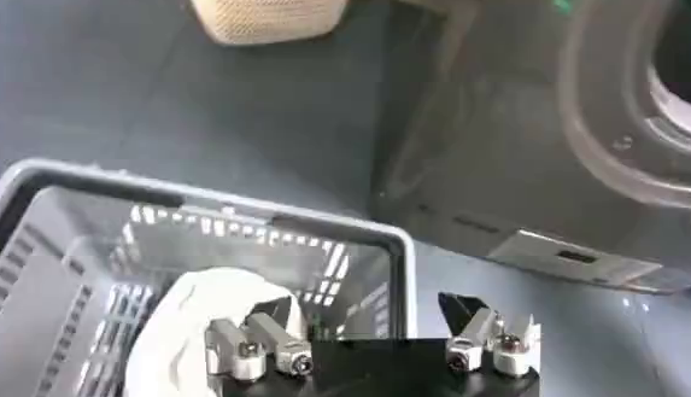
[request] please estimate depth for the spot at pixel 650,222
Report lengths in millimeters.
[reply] 545 mm
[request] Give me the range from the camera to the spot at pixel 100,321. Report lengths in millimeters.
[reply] 530 mm
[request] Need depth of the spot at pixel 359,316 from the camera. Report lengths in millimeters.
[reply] 508 mm
